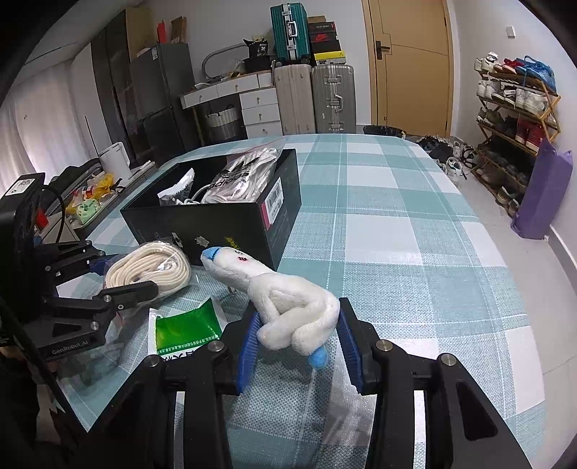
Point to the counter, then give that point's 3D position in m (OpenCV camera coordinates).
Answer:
(396, 234), at (0.103, -0.017, 0.219)

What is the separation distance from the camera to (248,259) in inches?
5.08

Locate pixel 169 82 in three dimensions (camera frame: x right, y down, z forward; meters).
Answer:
(-1.293, -1.667, 1.440)

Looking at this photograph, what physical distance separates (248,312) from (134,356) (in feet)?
0.47

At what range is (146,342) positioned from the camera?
5.88 inches

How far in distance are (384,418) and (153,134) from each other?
277.0 centimetres

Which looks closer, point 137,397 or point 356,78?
point 137,397

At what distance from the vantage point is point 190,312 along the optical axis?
5.83 inches

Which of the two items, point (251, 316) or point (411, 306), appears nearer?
point (251, 316)

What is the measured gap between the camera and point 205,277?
203 mm

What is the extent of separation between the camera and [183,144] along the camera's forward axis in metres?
1.90

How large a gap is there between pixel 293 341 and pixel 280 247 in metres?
0.12

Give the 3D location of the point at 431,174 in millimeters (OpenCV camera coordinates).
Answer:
(227, -130, 318)

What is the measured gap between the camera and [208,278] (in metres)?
0.20

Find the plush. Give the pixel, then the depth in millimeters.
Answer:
(288, 307), 105 millimeters

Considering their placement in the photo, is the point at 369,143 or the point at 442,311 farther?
the point at 369,143

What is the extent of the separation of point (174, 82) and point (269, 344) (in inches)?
101.45

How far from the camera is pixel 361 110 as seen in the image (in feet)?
6.30

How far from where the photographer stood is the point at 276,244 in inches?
7.67
